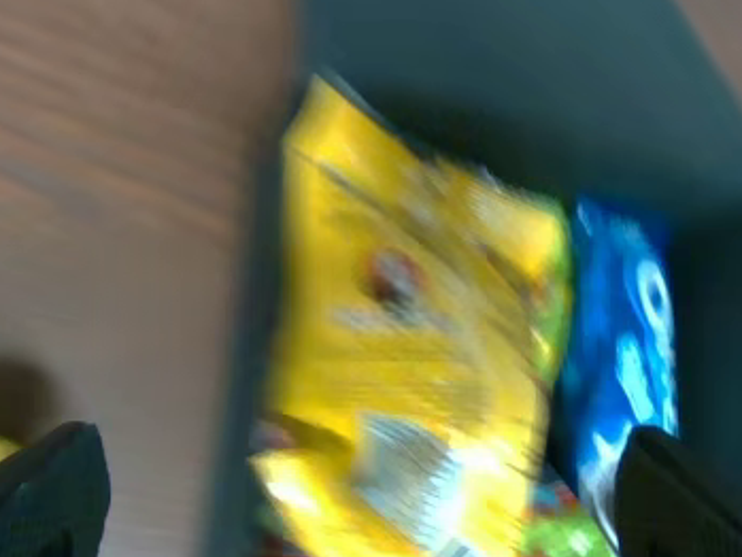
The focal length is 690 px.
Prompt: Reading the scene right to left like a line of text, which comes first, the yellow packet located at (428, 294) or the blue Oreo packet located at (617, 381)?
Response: the blue Oreo packet

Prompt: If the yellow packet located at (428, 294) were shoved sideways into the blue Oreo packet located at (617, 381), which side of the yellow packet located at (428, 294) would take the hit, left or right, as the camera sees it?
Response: right

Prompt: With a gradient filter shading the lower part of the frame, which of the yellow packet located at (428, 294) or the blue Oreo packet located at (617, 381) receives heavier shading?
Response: the blue Oreo packet

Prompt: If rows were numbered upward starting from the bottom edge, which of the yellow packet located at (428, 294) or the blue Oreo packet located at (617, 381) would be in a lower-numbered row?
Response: the blue Oreo packet

